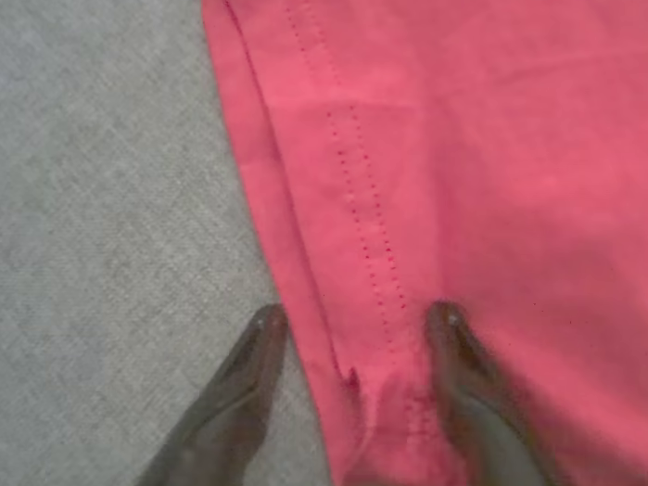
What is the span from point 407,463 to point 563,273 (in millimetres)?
47

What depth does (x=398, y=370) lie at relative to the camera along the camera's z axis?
9.2cm

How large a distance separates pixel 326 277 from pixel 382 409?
1.16 inches

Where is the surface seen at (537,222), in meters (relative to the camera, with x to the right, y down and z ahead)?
(0.041, -0.004, 0.087)

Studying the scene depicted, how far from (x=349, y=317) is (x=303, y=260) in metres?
0.016

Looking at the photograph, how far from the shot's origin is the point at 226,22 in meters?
0.115

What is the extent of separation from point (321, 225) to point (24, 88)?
89 mm

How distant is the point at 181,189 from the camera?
0.356ft

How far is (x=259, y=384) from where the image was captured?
8.6 centimetres

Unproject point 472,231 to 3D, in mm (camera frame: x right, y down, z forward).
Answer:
(30, -2, 93)

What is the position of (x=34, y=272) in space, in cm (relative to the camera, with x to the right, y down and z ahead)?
(-6.9, 0.7, 11.2)

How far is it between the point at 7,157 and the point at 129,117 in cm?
3.5

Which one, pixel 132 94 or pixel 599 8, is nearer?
pixel 599 8

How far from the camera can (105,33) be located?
123 mm

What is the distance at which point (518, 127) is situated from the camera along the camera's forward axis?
94mm

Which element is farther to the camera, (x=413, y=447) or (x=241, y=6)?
(x=241, y=6)

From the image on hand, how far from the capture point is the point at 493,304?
0.090 meters

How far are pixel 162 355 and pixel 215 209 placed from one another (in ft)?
0.114

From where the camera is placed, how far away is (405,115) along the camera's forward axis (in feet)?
0.333

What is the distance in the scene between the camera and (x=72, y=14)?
12.7 cm
